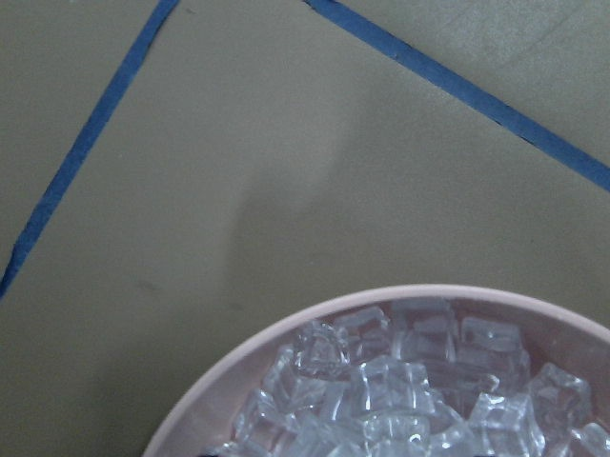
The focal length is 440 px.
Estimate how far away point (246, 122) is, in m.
0.227
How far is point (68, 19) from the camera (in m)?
0.231
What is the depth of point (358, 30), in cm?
22.2
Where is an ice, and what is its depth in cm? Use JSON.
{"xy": [502, 421], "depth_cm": 17.0}
